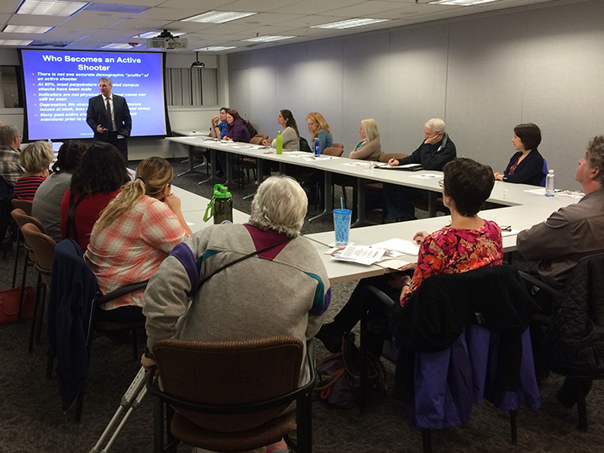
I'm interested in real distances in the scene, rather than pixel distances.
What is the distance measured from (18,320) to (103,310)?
1505 mm

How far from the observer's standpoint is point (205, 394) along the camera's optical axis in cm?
156

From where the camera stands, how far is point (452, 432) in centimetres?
246

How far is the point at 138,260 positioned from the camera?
260 centimetres

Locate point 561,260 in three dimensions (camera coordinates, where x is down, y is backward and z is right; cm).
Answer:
(16, -257, 120)

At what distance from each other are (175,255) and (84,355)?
3.25 ft

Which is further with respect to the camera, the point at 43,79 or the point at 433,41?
the point at 43,79

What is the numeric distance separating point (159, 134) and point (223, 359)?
12155 millimetres

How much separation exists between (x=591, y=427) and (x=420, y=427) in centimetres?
94

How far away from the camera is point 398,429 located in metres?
2.51

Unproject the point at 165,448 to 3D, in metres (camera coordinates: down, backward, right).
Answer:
(0.71, -1.80, -0.44)

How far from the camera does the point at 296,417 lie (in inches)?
69.0

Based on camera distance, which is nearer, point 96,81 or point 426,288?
point 426,288

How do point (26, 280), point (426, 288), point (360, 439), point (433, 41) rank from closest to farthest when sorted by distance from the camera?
point (426, 288)
point (360, 439)
point (26, 280)
point (433, 41)

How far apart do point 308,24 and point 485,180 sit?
6961 millimetres

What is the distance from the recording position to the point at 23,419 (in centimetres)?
260

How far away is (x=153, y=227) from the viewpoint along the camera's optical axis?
250cm

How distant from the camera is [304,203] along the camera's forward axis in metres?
1.83

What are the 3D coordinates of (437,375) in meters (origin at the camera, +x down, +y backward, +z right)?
(0.55, -2.08, 0.50)

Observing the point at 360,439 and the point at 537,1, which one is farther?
the point at 537,1

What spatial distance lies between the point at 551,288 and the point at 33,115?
11.5m

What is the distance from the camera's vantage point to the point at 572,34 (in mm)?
6452

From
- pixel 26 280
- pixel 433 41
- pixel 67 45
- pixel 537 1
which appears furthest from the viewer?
pixel 67 45
